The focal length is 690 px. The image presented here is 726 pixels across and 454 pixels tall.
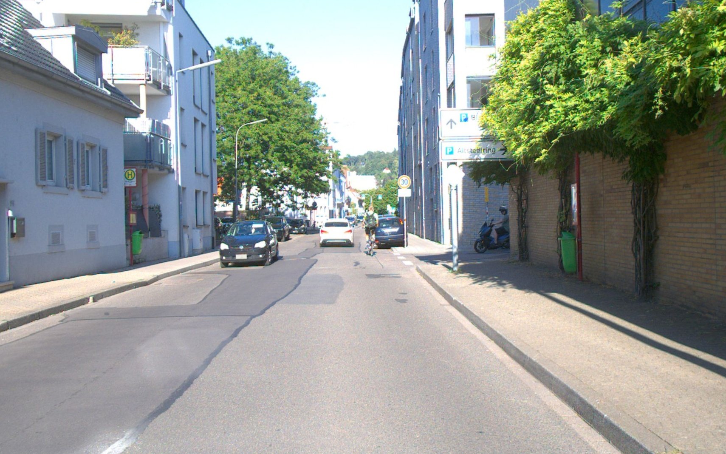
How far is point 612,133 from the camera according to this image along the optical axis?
8.73 m

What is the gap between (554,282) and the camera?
1336cm

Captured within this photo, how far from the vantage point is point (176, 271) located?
2088 centimetres

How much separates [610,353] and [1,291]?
11842 mm

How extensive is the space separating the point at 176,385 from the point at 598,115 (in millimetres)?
5847

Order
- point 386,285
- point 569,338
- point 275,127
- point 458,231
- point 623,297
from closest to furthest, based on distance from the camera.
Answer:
1. point 569,338
2. point 623,297
3. point 386,285
4. point 458,231
5. point 275,127

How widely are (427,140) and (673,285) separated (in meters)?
31.0

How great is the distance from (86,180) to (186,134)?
11015 mm

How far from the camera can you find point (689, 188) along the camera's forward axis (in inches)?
360

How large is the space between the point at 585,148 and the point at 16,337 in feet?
30.5

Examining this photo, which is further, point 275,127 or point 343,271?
point 275,127

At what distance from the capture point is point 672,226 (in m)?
9.78

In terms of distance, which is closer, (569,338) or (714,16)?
(714,16)

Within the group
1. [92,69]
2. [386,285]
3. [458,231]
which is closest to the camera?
[386,285]

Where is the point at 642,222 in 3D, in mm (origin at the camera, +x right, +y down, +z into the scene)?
(4152, -72, 10253)

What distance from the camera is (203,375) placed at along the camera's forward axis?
23.4 ft

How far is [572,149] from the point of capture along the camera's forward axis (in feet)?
38.3

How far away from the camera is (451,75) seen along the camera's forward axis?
108 ft

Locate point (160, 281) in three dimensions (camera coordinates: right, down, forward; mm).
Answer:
(-5446, 1387, 18400)

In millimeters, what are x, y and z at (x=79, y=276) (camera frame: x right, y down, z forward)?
(-7421, 1231, 17843)

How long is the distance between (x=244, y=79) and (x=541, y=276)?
4472 centimetres

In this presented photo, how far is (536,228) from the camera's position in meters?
17.7

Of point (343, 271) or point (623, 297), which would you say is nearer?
point (623, 297)
